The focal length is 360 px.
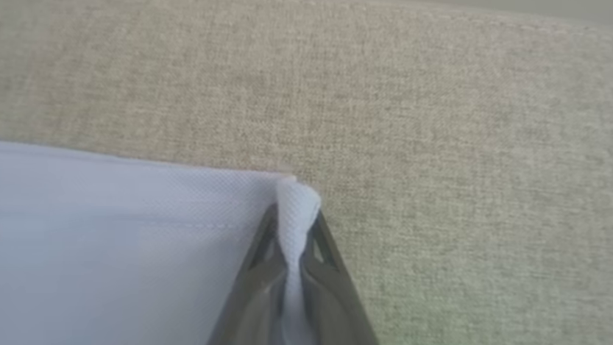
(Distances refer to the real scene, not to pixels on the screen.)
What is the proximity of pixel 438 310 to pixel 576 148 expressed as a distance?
0.202 feet

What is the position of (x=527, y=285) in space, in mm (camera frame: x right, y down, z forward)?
(62, 32, 106)

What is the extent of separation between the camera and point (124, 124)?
112 mm

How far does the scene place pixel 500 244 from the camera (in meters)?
0.11

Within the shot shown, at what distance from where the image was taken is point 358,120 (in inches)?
4.53

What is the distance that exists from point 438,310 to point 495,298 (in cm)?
1.6

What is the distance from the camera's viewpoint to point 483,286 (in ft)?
0.34

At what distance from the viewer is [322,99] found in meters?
0.12

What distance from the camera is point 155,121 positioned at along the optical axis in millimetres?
113

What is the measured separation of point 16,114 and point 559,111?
0.17 metres

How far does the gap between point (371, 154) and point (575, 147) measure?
0.06 metres

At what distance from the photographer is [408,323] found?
0.369ft

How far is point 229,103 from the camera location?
0.11 m

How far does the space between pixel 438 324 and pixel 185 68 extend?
0.11 metres

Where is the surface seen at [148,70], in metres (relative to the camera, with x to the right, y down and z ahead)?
(-0.050, -0.032, 0.112)

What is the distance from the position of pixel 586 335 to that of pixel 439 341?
4.0 centimetres

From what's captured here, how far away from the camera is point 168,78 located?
0.11 metres

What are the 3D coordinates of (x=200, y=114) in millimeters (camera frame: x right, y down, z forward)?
(-33, -18, 113)
